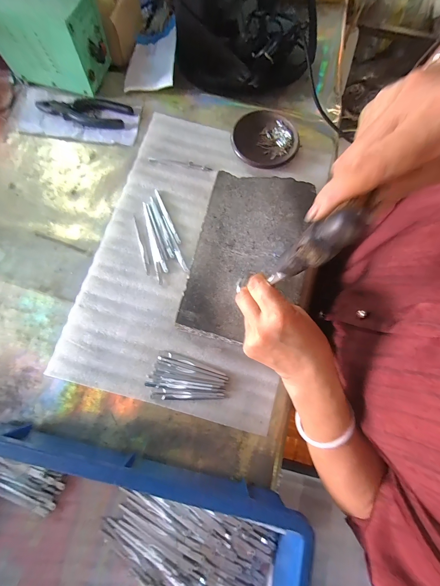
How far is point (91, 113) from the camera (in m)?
0.403
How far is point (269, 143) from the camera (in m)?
0.391
